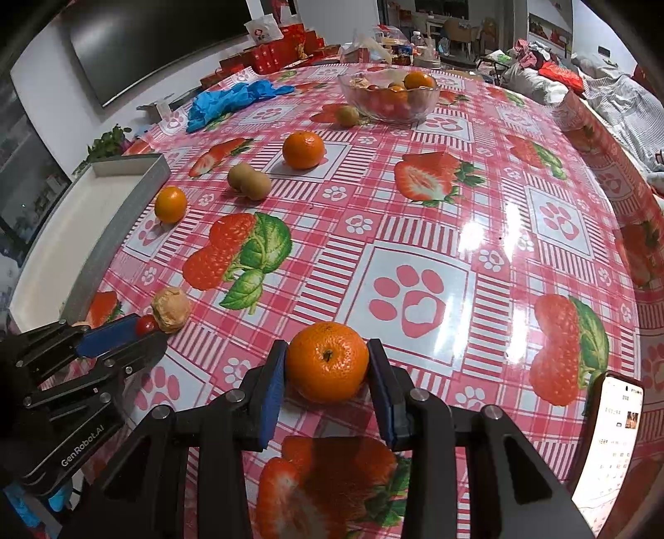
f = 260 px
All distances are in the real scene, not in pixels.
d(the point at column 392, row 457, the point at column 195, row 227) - 9.0 inches.
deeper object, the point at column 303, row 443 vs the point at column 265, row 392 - The point at column 303, row 443.
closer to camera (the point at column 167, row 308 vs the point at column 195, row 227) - The point at column 167, row 308.
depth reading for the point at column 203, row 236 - 7.8 inches.
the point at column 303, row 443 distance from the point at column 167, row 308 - 4.5 inches.
